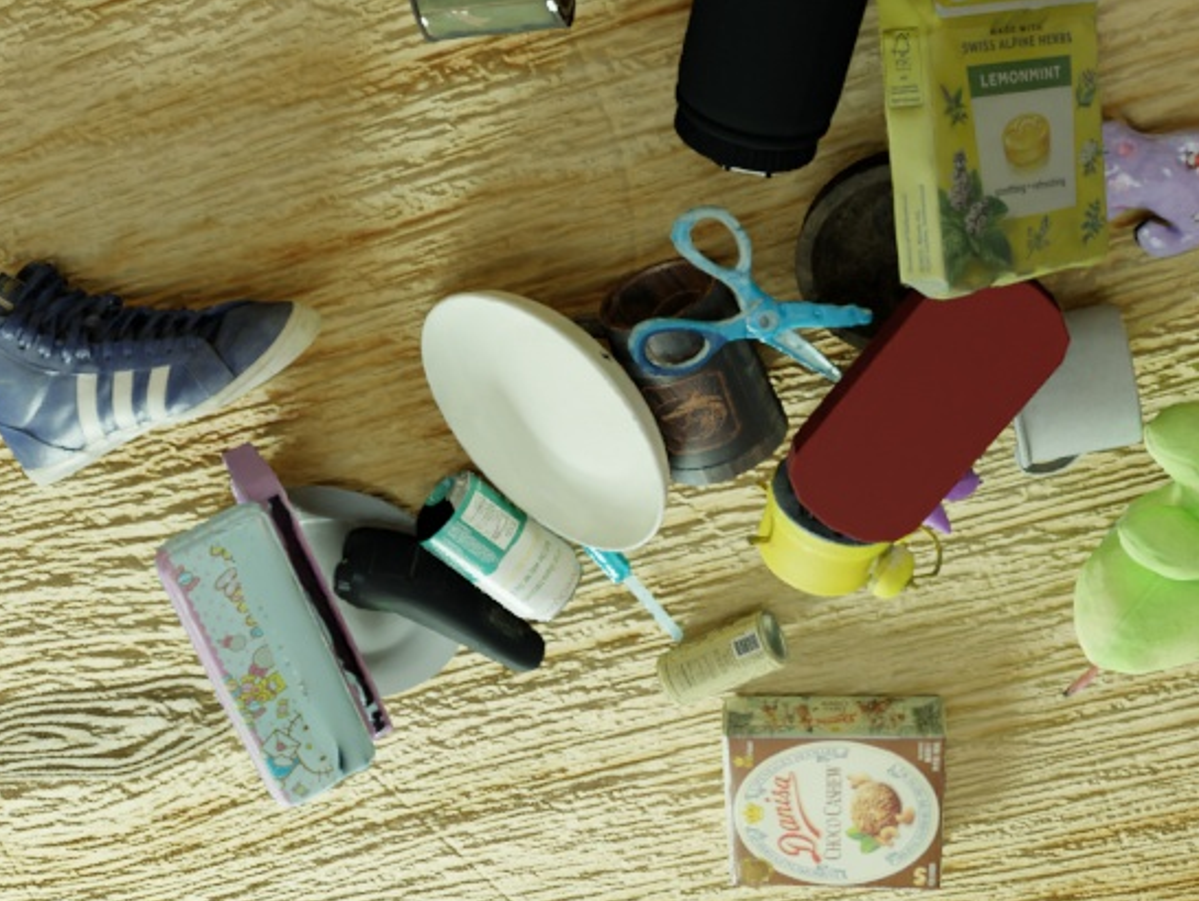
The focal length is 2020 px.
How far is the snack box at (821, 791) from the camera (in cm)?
135.2
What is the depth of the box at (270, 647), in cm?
125.3
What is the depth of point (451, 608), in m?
1.256
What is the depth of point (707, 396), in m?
1.121
